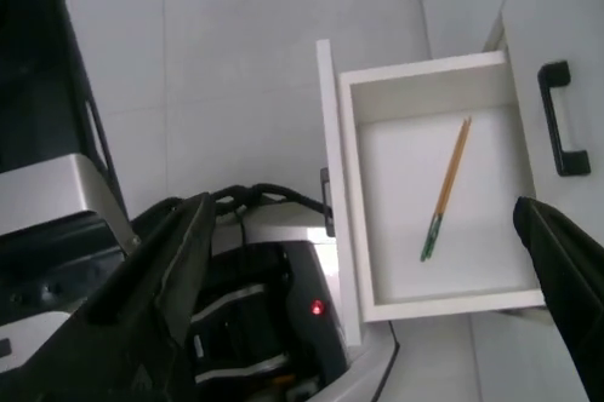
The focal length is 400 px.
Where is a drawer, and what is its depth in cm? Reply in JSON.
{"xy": [397, 107], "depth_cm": 58.5}
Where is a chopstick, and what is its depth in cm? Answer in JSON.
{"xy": [449, 182], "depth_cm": 63.9}
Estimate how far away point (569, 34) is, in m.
0.312
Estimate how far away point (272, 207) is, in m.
0.835
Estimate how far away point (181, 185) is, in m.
1.134
